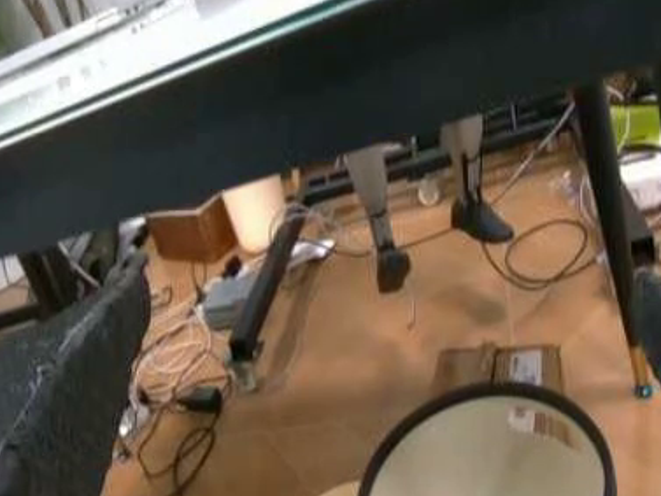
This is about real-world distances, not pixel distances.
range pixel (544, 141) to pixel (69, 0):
7.5 feet
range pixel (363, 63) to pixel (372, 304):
4.8 feet
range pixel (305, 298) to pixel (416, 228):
1.4 feet
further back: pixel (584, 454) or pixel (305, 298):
pixel (305, 298)
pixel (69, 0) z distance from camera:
9.3 feet
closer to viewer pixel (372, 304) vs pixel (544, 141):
pixel (372, 304)
